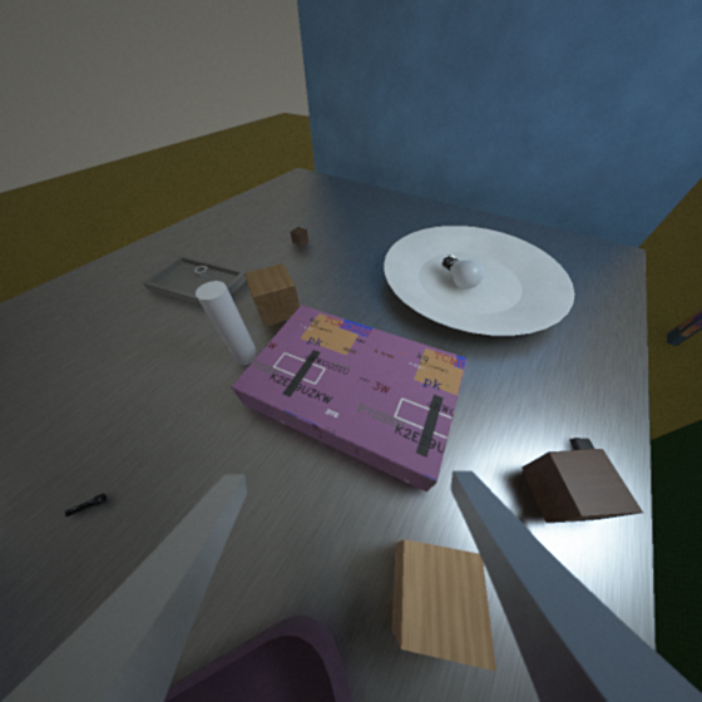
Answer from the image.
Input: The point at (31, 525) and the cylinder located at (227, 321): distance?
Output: It comes to 19.5 cm.
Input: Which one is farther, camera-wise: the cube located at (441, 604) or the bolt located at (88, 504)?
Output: The bolt, I'd say.
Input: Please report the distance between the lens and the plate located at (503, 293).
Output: That's 32.6 cm.
